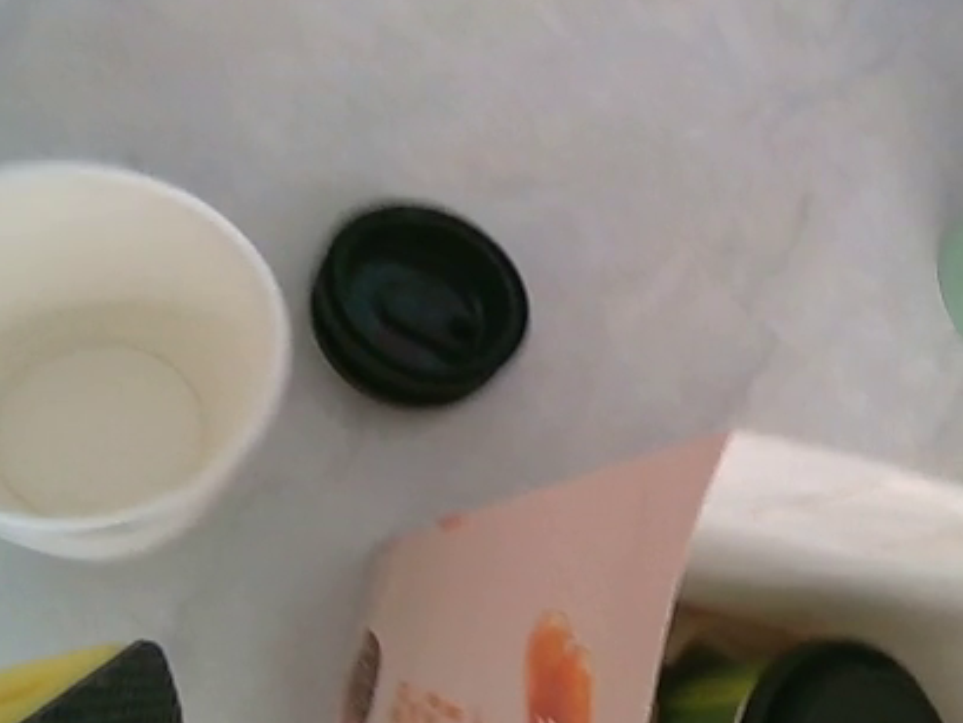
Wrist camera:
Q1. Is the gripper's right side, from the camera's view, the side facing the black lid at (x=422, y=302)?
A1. No.

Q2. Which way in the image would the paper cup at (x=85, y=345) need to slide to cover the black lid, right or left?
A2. Right.

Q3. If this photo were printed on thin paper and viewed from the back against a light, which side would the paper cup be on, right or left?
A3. Right.

